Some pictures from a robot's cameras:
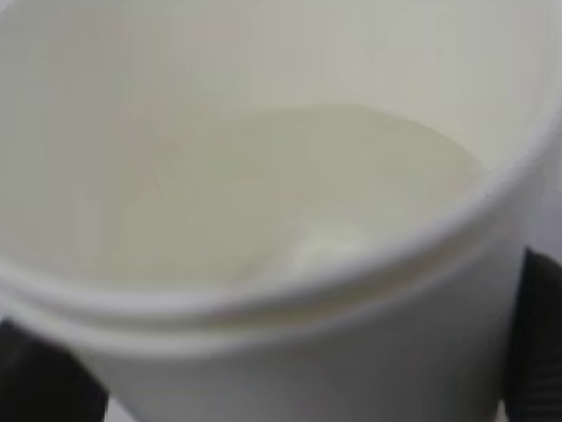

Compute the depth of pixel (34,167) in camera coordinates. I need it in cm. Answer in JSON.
{"value_cm": 9.9}

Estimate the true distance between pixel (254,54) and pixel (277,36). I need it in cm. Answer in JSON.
{"value_cm": 0.5}

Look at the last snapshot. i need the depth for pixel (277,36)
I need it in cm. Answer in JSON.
{"value_cm": 12.0}

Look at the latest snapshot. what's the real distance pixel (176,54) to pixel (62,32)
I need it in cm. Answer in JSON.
{"value_cm": 2.0}

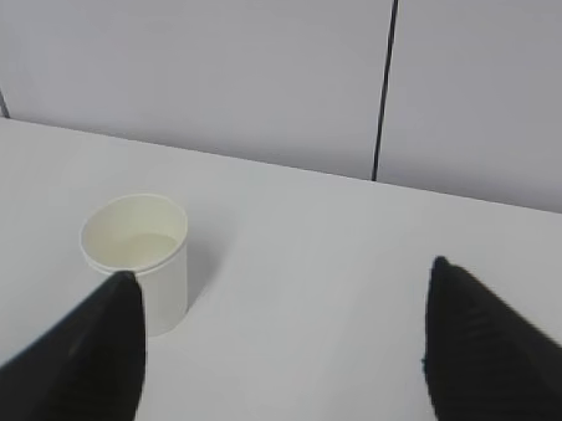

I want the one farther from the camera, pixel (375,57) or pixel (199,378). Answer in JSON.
{"value": "pixel (375,57)"}

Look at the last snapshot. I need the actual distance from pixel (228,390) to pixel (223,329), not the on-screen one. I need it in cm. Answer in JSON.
{"value_cm": 5.0}

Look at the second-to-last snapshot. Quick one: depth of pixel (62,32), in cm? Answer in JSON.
{"value_cm": 10.3}

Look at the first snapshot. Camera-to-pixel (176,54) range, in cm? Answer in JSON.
{"value_cm": 11.7}

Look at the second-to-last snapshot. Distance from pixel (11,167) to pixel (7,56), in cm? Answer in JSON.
{"value_cm": 1.4}

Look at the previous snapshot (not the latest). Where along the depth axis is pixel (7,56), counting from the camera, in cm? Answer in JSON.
{"value_cm": 9.6}

